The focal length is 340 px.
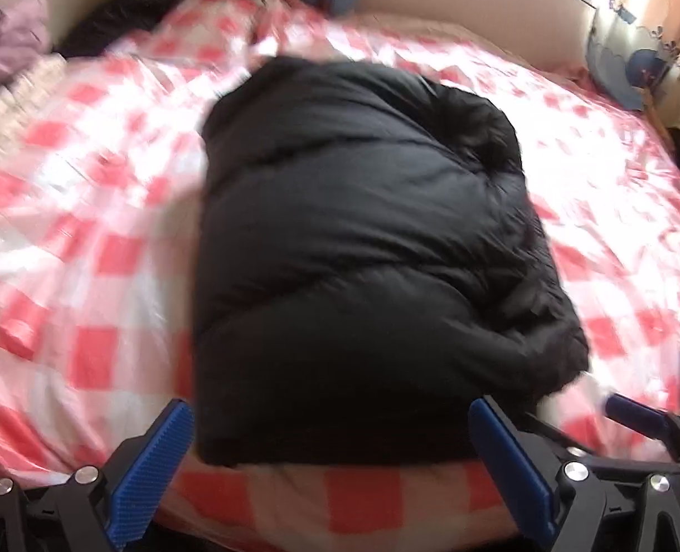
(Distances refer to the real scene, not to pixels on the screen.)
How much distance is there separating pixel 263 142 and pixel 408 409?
0.194 m

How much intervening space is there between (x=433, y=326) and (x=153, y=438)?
0.384ft

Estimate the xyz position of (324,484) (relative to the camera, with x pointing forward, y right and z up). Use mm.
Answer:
(203, -10, -143)

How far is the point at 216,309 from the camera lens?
163 millimetres

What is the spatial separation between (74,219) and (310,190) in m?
0.283

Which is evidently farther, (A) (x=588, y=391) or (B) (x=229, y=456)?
(A) (x=588, y=391)

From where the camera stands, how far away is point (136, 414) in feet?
0.678

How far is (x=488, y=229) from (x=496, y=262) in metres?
0.021

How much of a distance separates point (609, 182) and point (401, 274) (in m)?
0.725

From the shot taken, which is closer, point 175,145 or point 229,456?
point 229,456

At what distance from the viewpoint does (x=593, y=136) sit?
67.4cm

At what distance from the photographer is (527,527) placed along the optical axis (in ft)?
0.190

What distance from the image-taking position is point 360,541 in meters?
0.197

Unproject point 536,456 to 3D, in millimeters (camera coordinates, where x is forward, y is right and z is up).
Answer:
(70, 53, -46)

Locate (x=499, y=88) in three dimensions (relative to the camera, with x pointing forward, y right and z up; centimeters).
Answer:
(72.6, 41.6, 50.0)

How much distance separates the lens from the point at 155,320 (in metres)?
0.257

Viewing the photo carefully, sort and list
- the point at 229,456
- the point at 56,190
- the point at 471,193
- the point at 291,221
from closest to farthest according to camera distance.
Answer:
the point at 229,456, the point at 291,221, the point at 471,193, the point at 56,190

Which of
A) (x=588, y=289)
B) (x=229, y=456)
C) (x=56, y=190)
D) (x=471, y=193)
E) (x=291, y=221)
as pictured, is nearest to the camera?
(x=229, y=456)

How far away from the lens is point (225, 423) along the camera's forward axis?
0.140m

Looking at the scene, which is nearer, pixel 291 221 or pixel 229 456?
pixel 229 456

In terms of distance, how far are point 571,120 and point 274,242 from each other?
956 mm

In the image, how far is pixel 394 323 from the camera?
0.466 feet

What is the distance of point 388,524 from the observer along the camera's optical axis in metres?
0.200
